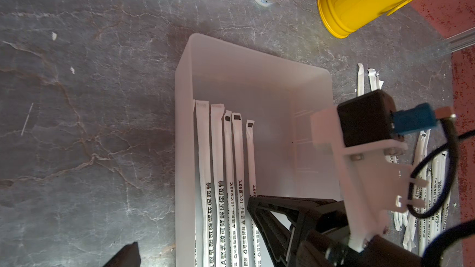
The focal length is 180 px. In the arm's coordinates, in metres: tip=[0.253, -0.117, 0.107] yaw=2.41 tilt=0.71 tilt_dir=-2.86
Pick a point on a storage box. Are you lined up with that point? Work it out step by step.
Storage box: pixel (274, 89)
Going straight down, the gripper lands at: (176, 214)
Offset right in the image ≈ 0.129 m
Offset up in the image ≈ 0.142 m
Image right, in the arm's axes = (cos(yaw), sin(yaw)) = (cos(2.41), sin(2.41)) = (-0.744, 0.668)
Image up, in the arm's axes = (-sin(yaw), cos(yaw)) = (-0.668, -0.744)
Move = offset right × image right + offset up × image up = 0.129 × (-0.744, 0.668) + 0.142 × (-0.668, -0.744) = (-0.191, -0.019) m
New position = tip + move = (0.253, -0.117) + (-0.191, -0.019) = (0.062, -0.136) m
Distance to move = √((-0.191)² + (-0.019)²) = 0.192 m
Lined up (within 0.02 m)? 0.192 ≥ 0.02, so no
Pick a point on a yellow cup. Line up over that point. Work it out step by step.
Yellow cup: pixel (350, 5)
Going straight down, the gripper lands at: (176, 214)
Offset right in the image ≈ 0.247 m
Offset up in the image ≈ 0.271 m
Image right, in the arm's axes = (cos(yaw), sin(yaw)) = (cos(2.41), sin(2.41)) = (-0.744, 0.668)
Image up, in the arm's axes = (-sin(yaw), cos(yaw)) = (-0.668, -0.744)
Move = offset right × image right + offset up × image up = 0.247 × (-0.744, 0.668) + 0.271 × (-0.668, -0.744) = (-0.365, -0.037) m
New position = tip + move = (0.253, -0.117) + (-0.365, -0.037) = (-0.112, -0.154) m
Distance to move = √((-0.365)² + (-0.037)²) = 0.367 m
Lined up before moving (within 0.02 m)? 0.367 ≥ 0.02, so no
